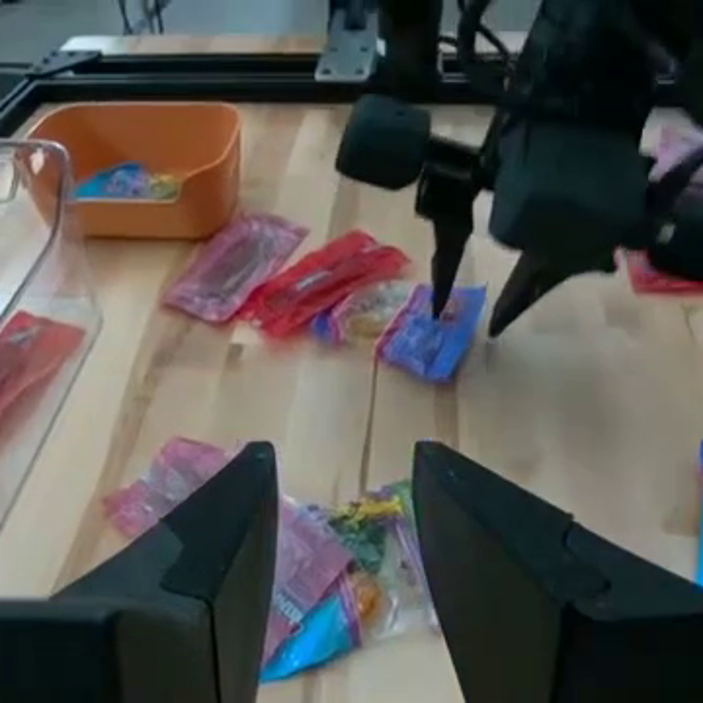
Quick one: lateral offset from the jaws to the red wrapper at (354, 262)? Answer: 31 millimetres right
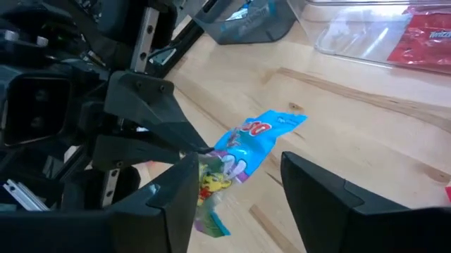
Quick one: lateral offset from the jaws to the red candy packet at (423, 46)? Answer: 180 millimetres right
